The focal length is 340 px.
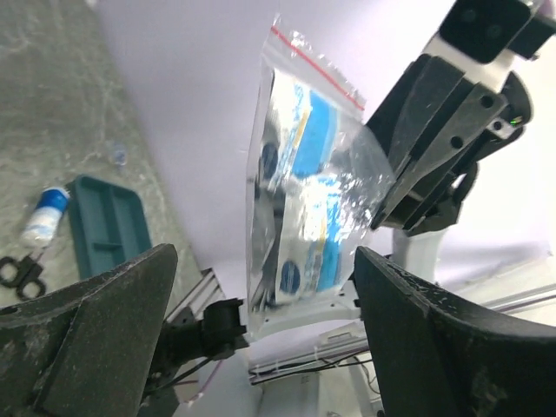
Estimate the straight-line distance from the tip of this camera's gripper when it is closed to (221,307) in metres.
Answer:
0.450

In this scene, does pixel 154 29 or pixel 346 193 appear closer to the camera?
pixel 346 193

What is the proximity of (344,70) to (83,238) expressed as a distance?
629mm

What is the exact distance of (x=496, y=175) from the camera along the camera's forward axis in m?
0.790

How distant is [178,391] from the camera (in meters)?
0.581

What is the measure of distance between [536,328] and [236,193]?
80.4 cm

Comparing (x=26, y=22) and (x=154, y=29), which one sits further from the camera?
(x=154, y=29)

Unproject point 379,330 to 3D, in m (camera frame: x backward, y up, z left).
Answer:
(-0.114, -0.040, -0.034)

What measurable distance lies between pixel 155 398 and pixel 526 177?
89.2cm

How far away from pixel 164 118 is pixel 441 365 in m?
0.871

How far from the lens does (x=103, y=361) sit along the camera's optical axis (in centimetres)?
9.0

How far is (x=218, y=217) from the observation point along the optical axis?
2.837 feet

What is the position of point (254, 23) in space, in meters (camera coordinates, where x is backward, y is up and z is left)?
(-0.779, 0.431, 0.053)

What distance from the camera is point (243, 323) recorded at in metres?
0.556

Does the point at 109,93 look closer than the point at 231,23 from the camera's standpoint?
Yes

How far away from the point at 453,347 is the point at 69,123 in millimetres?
642

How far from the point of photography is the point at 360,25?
0.750 m

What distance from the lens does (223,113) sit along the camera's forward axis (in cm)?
82.0

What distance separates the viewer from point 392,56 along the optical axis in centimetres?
75.2

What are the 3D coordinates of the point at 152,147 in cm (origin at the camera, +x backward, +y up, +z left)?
(-85.6, 16.0, 31.4)

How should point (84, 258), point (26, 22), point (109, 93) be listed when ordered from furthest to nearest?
point (109, 93) → point (26, 22) → point (84, 258)

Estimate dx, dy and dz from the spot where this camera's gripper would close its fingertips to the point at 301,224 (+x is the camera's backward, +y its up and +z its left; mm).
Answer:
(14, 13, -8)

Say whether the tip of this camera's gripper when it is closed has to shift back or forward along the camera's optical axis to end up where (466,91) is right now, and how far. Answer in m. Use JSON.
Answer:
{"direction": "forward", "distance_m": 0.058}

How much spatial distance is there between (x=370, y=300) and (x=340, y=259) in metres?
0.029

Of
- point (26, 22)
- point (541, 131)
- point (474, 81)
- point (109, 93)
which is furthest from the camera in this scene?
point (541, 131)

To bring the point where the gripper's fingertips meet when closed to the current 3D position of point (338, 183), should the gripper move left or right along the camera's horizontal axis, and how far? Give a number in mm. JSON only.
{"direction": "right", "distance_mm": 25}

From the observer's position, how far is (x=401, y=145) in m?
0.187
